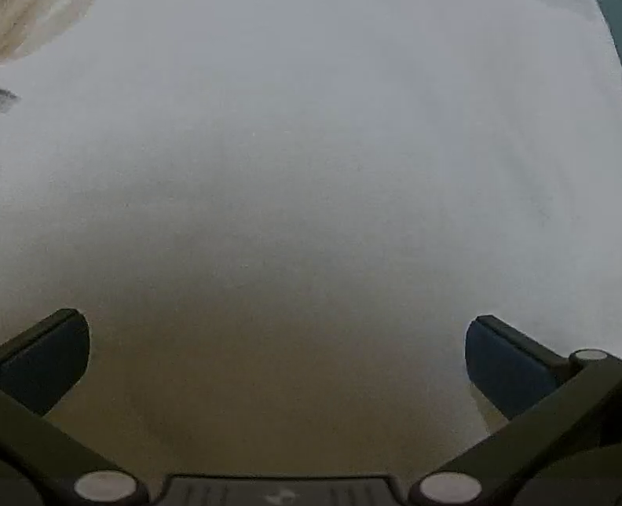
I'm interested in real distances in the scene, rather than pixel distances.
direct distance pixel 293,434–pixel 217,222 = 64 mm.
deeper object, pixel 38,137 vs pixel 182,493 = Pixel 38,137.
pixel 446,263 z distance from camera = 166 mm.
